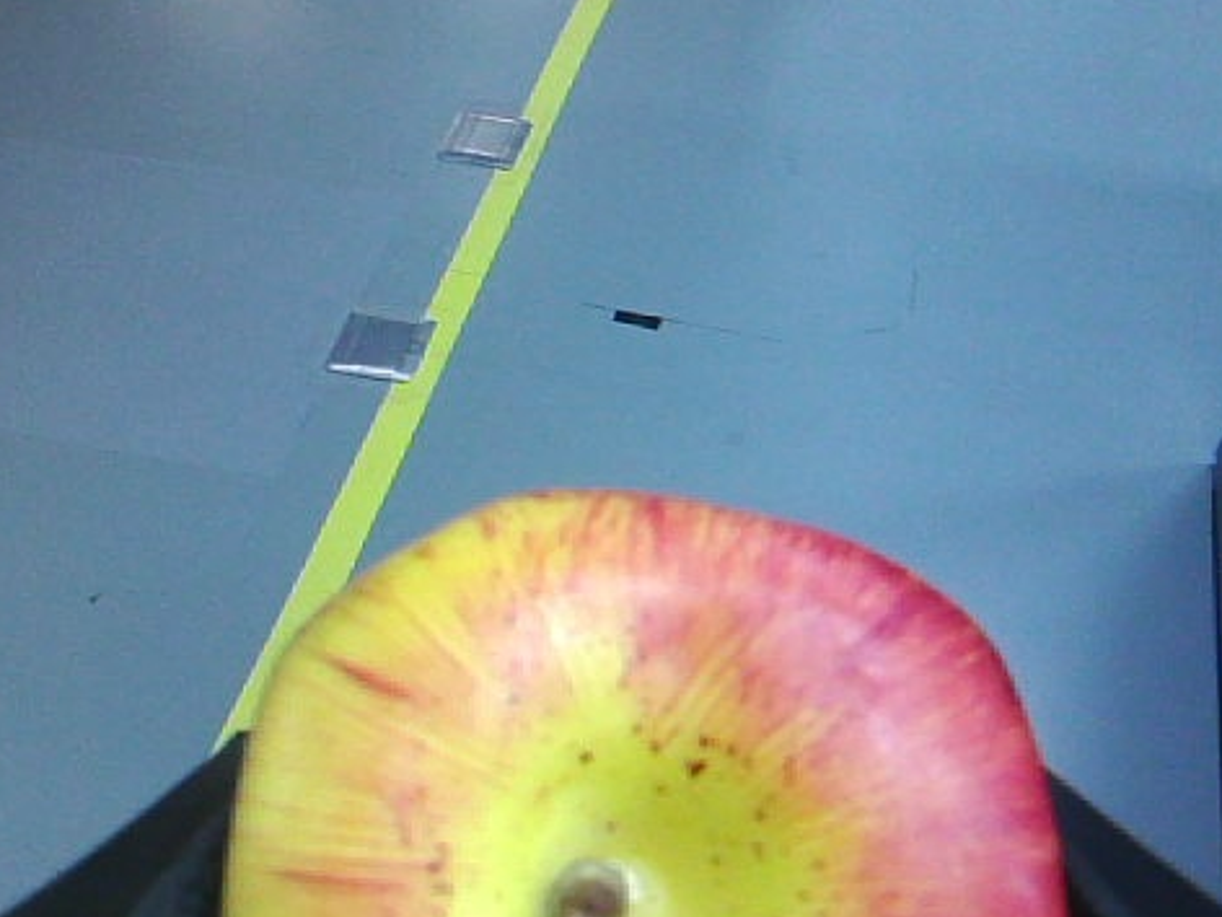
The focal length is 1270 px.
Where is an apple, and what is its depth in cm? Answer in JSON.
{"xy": [645, 856], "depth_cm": 10.0}
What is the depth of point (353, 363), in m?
1.670
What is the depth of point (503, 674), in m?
0.101
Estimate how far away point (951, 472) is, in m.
1.534
